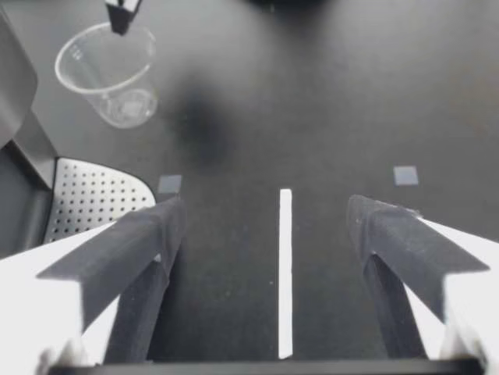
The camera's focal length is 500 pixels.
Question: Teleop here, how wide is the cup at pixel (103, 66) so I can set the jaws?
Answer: about 7.9 centimetres

